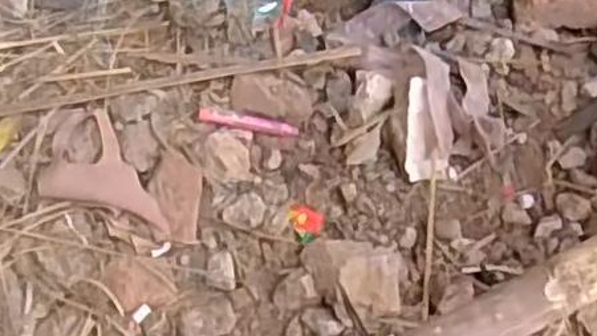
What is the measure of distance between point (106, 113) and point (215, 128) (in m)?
0.104

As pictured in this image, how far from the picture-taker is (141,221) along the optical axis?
0.746 meters

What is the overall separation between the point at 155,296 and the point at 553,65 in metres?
0.468

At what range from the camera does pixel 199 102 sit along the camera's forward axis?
2.673 feet

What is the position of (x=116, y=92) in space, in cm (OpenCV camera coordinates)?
(-17.5, -7.2, 80.2)

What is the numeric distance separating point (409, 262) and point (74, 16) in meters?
0.406

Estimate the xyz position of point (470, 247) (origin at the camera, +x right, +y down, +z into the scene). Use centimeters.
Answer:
(15.3, 7.1, 77.1)

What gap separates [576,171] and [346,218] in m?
0.226

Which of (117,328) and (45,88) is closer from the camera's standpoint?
(117,328)

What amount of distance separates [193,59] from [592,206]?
0.403 meters

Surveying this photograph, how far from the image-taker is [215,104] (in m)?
0.817

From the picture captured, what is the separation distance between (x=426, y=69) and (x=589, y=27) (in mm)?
215

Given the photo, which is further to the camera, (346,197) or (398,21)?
(398,21)

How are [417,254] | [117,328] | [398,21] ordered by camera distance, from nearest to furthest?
[117,328] → [417,254] → [398,21]

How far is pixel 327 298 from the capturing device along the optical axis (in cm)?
72.7

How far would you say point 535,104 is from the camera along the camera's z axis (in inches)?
33.93

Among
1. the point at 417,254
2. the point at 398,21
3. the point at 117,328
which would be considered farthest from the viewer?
the point at 398,21

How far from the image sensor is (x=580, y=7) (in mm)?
896

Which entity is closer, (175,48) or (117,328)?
(117,328)

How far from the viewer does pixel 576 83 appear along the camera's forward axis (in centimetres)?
87.0

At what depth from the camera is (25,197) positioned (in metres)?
0.747

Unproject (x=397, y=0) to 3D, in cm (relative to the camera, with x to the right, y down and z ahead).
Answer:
(10.8, -18.2, 92.3)

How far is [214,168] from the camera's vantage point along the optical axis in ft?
2.577
